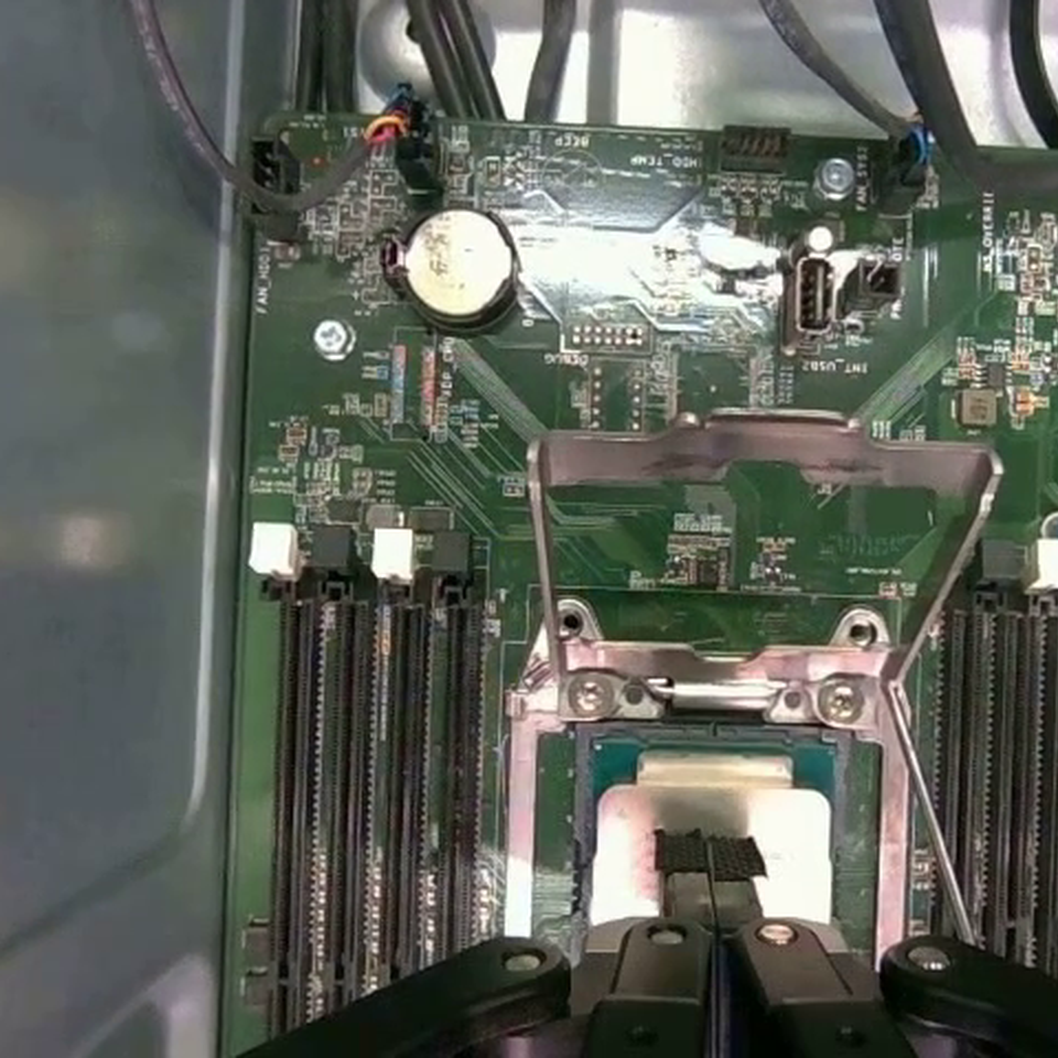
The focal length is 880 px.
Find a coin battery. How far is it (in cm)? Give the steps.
Location: (457, 265)
Endpoints: (384, 271), (519, 271)
Apparent size = 519 - 384 = 135 px
Physical size ≈ 2.5 cm
Depth = focal length × physical size / apparent size = 880 × 2.5 / 135 = 16.3 cm
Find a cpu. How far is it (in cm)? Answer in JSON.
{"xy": [792, 834], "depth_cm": 16.0}
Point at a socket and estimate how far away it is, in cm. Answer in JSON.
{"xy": [532, 838], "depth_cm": 16.6}
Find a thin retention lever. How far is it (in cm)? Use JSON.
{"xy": [931, 807], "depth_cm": 16.5}
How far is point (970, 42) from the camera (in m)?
0.186
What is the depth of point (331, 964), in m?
0.164
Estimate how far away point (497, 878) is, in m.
0.166
